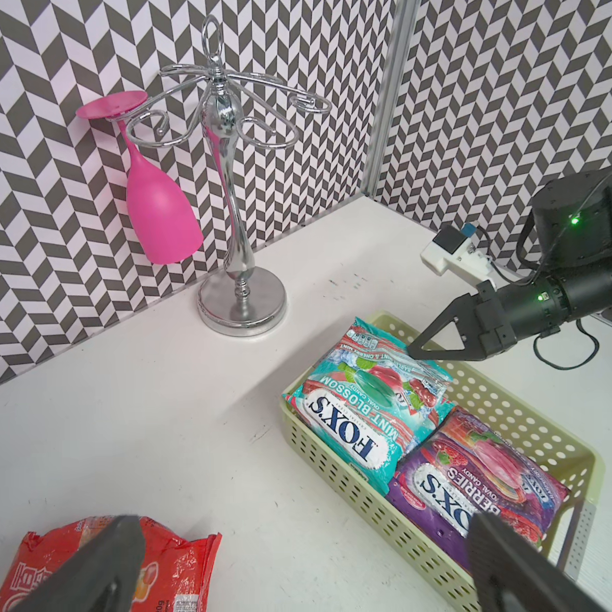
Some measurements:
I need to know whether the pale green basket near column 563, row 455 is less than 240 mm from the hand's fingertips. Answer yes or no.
no
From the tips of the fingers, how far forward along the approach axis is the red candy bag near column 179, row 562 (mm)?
121 mm
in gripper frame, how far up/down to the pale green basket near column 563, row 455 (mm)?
down 207 mm
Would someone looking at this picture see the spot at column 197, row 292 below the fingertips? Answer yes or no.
no
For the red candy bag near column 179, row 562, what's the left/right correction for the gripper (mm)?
left 96 mm
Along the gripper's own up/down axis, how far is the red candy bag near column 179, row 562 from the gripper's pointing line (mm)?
down 225 mm
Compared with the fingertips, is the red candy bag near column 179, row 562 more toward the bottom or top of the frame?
bottom
